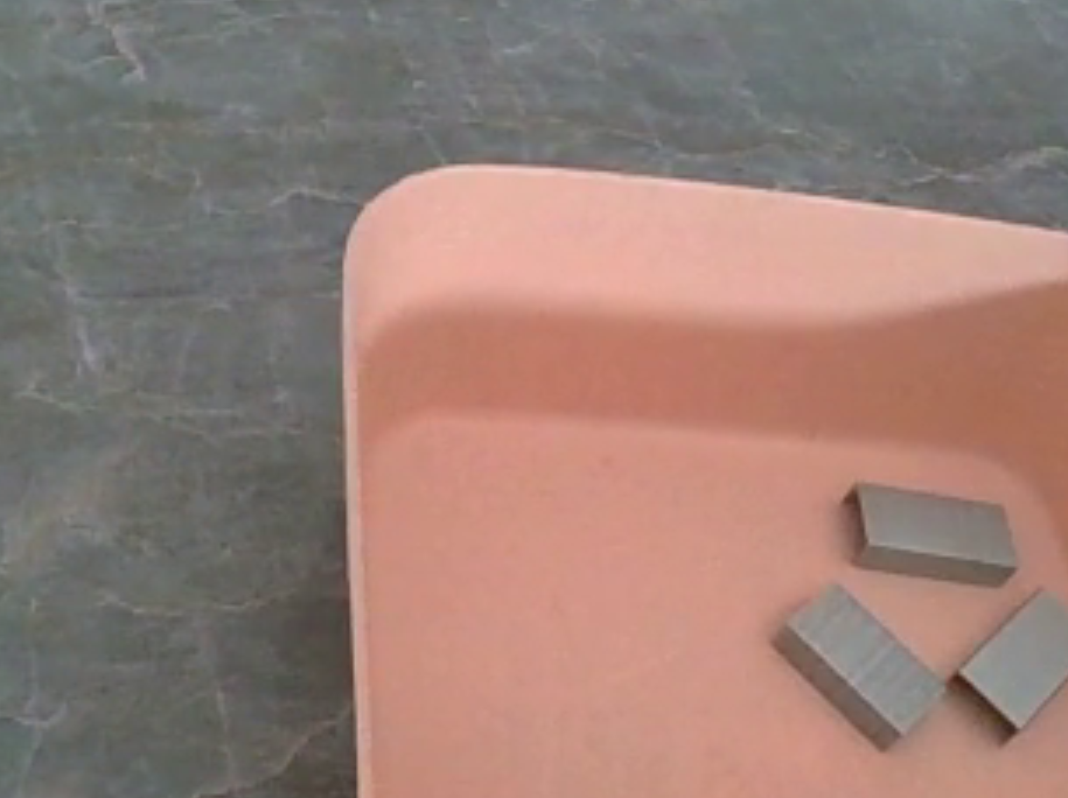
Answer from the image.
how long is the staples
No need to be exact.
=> It measures roughly 0.02 metres.
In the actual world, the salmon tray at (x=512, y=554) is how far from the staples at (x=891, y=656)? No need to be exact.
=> My estimate is 0.06 metres.
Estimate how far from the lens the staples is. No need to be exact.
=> About 0.20 metres.
